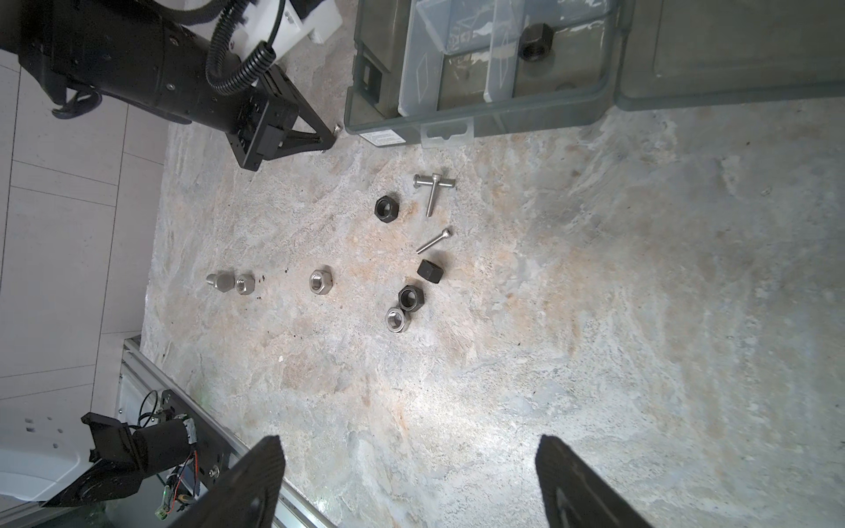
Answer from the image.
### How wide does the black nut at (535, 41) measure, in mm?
around 22 millimetres

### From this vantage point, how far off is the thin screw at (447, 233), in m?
around 0.257 metres

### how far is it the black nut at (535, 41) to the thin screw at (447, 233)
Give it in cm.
around 14.0 centimetres

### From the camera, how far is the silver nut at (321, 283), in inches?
around 13.2 inches

